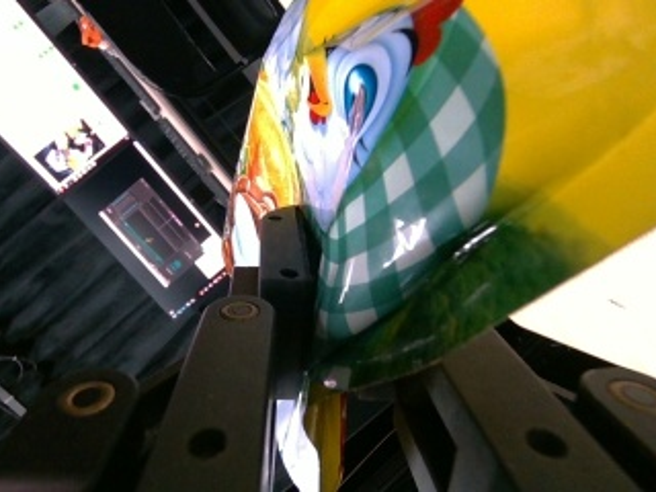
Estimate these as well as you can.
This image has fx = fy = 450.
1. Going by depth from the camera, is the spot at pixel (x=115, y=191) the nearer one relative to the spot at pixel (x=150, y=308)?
Yes.
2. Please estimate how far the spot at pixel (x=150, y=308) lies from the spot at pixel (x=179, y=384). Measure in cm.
240
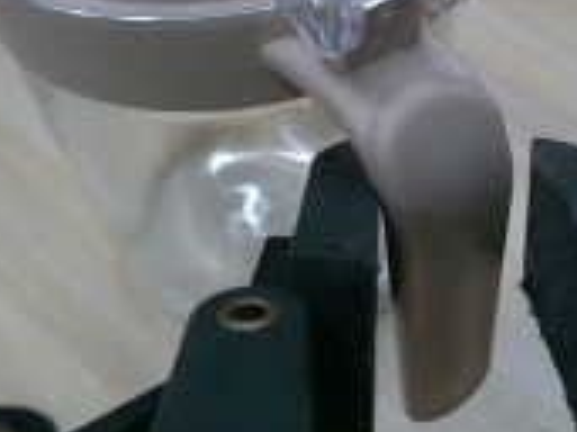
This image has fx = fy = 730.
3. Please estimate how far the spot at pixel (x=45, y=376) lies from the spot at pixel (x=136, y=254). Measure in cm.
3
